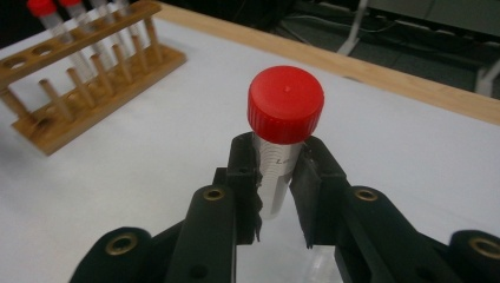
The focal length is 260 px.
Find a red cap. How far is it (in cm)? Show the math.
Pixel: (285, 92)
Endpoints: (285, 66), (285, 143)
Size in the image = 143 − 66 = 77 px
Actual size ≈ 2.1 cm
Distance = focal length × actual size ÷ size in the image = 260 × 2.1 ÷ 77 = 7.1 cm
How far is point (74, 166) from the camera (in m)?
0.29
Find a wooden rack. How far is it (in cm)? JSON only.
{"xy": [51, 125], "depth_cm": 30.8}
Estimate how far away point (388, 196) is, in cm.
26.9
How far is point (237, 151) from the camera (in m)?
0.09
